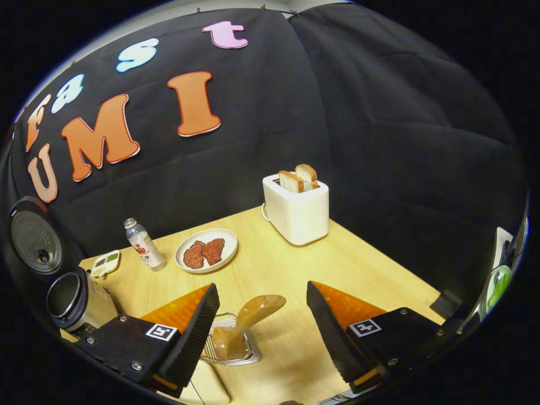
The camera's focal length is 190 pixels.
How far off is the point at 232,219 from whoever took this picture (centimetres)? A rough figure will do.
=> About 68 centimetres.
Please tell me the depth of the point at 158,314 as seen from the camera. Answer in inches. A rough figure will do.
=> It's roughly 3 inches from the lens.
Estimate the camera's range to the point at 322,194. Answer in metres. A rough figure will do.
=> Maybe 0.39 metres.
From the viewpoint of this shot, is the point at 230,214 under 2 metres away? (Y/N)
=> Y
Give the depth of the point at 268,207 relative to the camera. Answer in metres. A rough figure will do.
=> About 0.54 metres from the camera.
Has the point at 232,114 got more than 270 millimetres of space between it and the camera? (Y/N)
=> Y
